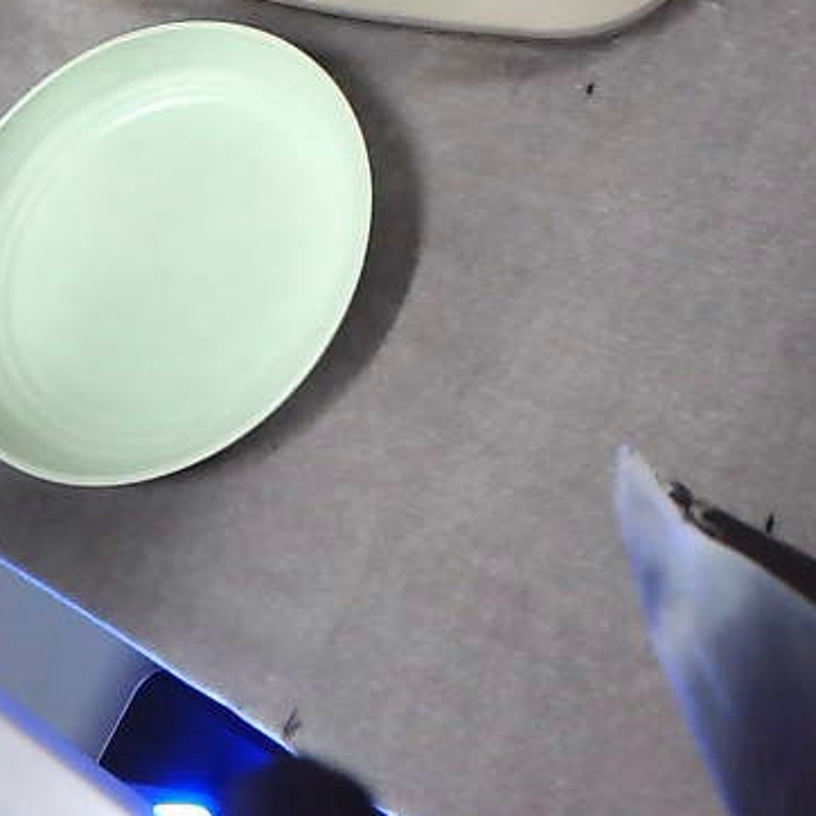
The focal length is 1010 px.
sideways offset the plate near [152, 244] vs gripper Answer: left by 5 centimetres
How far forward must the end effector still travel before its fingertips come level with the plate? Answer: about 29 centimetres
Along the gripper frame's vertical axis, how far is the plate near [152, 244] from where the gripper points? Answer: down by 6 centimetres
